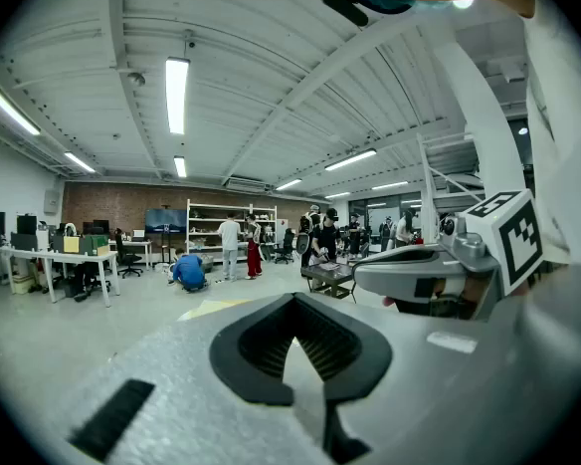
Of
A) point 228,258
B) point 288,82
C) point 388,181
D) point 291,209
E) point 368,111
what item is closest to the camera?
point 288,82

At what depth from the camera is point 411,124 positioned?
1772mm

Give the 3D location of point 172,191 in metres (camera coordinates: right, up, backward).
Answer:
(-3.821, 1.262, -3.991)

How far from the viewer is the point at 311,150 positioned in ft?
10.000

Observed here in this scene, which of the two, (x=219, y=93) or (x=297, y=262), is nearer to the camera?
(x=219, y=93)

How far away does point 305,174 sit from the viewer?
4.171 meters

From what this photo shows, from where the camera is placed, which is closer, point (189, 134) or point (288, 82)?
point (288, 82)

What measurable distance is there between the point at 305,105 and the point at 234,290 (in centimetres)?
336.9

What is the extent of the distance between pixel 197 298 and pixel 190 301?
144mm

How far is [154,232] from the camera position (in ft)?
11.381

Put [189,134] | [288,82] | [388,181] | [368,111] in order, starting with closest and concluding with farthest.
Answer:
[288,82], [368,111], [189,134], [388,181]

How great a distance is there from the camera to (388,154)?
2.957 meters

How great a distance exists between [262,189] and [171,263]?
385.9 cm

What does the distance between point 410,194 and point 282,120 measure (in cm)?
521.8

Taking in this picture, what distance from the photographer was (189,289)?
240.3cm

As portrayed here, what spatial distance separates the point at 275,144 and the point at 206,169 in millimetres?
2374

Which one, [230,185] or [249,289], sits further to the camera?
[230,185]

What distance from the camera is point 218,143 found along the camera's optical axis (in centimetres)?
257.1

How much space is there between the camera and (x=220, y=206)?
4425 mm

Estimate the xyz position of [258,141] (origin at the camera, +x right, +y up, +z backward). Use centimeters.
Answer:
(-57.3, 159.9, -234.6)

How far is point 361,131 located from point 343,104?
2.704 feet

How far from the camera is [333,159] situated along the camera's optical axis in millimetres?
3380

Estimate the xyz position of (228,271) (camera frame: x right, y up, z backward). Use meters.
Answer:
(-1.469, -0.938, -3.382)
